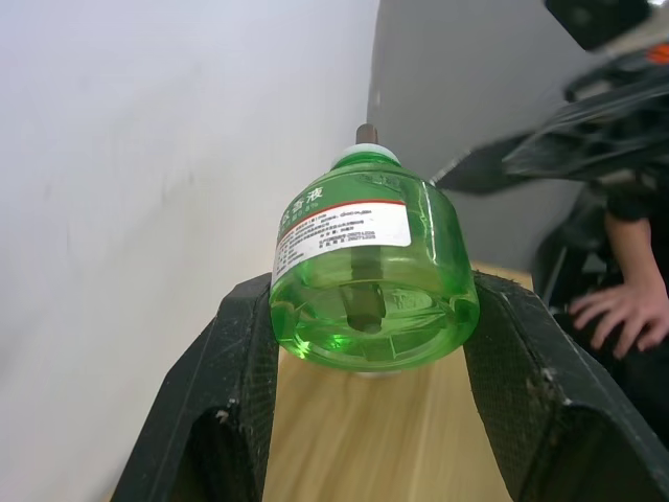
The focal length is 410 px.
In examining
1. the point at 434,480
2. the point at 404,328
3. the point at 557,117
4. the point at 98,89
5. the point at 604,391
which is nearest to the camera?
the point at 604,391

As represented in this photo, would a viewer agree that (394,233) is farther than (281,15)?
No

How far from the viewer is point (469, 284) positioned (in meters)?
0.08

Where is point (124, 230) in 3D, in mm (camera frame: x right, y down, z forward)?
(-120, -10, 237)

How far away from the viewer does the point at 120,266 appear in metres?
0.24

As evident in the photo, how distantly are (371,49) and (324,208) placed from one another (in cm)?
65.6

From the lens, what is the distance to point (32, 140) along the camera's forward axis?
7.01 inches

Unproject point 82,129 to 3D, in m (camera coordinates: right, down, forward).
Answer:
(-0.122, -0.058, 0.200)

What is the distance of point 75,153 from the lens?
0.20 meters

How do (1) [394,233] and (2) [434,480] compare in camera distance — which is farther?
(2) [434,480]

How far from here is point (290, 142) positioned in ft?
1.39

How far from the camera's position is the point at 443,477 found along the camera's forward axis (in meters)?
0.30

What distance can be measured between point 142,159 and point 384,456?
271 mm

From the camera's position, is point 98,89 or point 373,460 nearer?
point 98,89

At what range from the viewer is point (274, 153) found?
0.40 meters

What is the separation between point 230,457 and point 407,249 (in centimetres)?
4.3

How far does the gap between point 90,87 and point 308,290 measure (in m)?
0.19

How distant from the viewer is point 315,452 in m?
0.32

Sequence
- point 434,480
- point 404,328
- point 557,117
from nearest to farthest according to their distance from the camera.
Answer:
1. point 404,328
2. point 557,117
3. point 434,480

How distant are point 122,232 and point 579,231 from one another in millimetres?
850

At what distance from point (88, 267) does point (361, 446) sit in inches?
9.26

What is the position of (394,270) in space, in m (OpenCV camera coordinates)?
(0.010, 0.004, 0.071)

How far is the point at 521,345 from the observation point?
6.5 cm
